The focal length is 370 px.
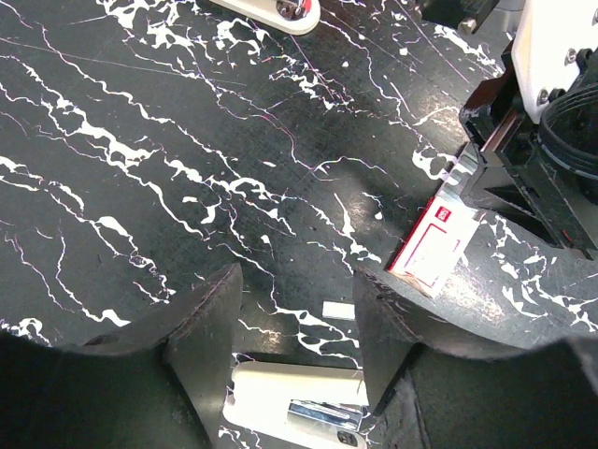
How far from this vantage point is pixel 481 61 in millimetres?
295

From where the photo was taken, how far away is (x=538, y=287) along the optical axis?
283mm

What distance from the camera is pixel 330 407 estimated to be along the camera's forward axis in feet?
0.850

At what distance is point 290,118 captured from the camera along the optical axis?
293 mm

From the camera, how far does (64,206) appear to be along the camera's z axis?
0.289 metres

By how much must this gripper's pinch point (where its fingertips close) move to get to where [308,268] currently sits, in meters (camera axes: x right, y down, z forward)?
(0.009, 0.013, 0.136)

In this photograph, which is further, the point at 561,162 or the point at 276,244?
the point at 276,244

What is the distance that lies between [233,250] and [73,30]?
0.743ft

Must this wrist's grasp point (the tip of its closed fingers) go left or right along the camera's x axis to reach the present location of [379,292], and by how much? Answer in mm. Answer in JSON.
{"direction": "right", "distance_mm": 26}

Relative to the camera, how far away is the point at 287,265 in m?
0.285

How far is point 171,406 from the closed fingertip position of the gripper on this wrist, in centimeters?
8.2

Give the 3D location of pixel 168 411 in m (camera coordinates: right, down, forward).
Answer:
(-0.026, 0.036, 0.071)

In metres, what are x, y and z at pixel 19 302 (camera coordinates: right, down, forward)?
(-0.222, 0.059, 0.284)

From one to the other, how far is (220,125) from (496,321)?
266mm

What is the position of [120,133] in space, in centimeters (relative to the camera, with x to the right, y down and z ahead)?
(-14.6, -7.6, 29.3)

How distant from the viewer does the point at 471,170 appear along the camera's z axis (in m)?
0.283

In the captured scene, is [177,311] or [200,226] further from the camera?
[200,226]

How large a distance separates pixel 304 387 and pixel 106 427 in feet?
0.701

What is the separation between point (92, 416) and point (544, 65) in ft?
0.526

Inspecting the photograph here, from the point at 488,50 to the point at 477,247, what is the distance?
162 millimetres

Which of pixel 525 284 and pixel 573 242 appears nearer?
pixel 573 242

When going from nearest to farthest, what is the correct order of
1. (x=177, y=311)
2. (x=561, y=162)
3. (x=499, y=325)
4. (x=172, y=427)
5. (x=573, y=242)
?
1. (x=172, y=427)
2. (x=177, y=311)
3. (x=561, y=162)
4. (x=573, y=242)
5. (x=499, y=325)

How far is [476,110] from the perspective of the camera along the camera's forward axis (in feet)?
0.491

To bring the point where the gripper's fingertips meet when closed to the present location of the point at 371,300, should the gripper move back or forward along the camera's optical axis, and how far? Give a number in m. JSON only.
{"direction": "back", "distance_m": 0.035}

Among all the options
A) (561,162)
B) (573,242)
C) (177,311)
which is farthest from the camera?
(573,242)

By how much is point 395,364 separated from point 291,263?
0.201 metres

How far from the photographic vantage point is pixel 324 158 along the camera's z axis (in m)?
0.290
